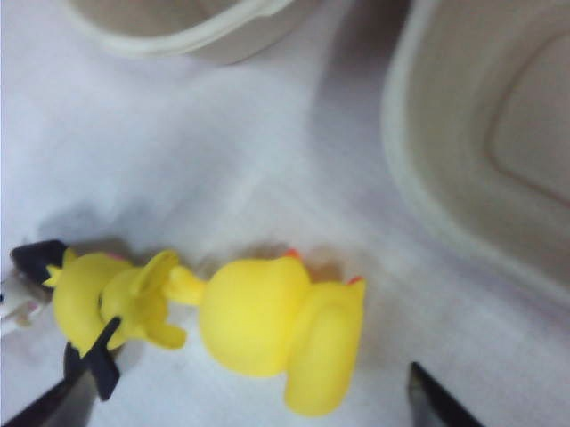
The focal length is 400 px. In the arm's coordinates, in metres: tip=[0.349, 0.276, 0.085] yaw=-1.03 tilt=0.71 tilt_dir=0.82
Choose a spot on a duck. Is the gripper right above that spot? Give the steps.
Duck: pixel (276, 334)
Where the gripper would land: (275, 352)
Gap right in the image: about 0.000 m
Gap up in the image: about 0.004 m
Image right, in the arm's axes = (cos(yaw), sin(yaw)) = (cos(-1.03), sin(-1.03)) = (0.515, -0.857)
Image up, in the arm's axes = (-sin(yaw), cos(yaw)) = (0.857, 0.515)
Move = gap right * image right + gap up * image up = 0.000 * (0.515, -0.857) + 0.004 * (0.857, 0.515) = (0.003, 0.002) m
Goal = tip + move = (0.349, 0.276) + (0.003, 0.002) = (0.352, 0.278) m
Distance to move = sqrt(0.003^2 + 0.002^2) = 0.004 m
Lined up (within 0.02 m)? 0.004 < 0.02, so yes
